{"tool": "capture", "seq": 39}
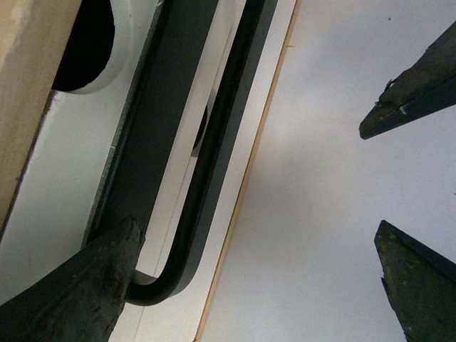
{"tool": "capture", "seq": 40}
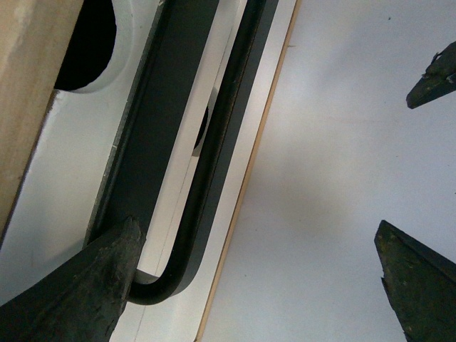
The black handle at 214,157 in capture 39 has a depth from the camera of 3.6 in.
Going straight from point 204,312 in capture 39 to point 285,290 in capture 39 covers 2.8 in.
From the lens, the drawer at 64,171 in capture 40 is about 3.1 in away.
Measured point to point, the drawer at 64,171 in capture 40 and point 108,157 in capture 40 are 0.6 in apart.
